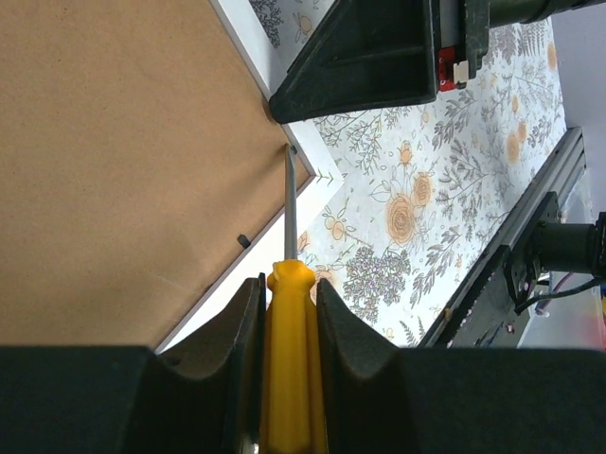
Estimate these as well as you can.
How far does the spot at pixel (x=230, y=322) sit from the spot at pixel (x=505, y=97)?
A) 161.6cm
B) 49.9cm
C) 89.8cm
B)
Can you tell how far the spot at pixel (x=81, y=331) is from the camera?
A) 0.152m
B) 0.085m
A)
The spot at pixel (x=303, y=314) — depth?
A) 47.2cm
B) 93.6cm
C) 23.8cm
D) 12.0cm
D)
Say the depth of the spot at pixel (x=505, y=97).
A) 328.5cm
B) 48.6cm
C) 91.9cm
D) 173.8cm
B)
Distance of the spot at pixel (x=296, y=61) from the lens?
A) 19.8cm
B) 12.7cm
A)
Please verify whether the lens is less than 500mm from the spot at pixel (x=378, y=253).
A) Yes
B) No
A)
